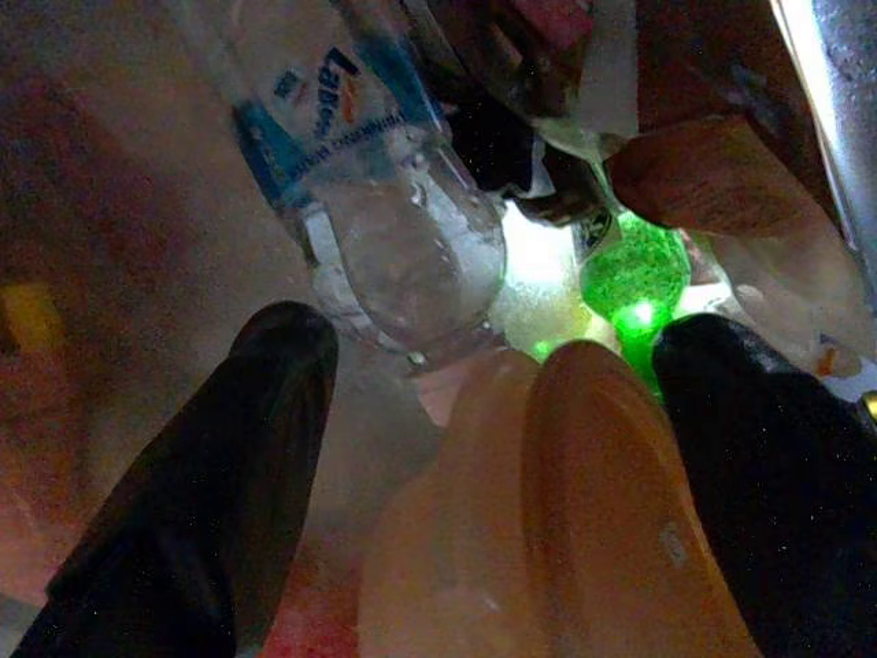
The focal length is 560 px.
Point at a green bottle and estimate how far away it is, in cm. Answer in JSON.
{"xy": [635, 267], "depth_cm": 35.6}
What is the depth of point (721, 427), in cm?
7.7
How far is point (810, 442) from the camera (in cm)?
6.4
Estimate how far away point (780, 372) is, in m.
0.077
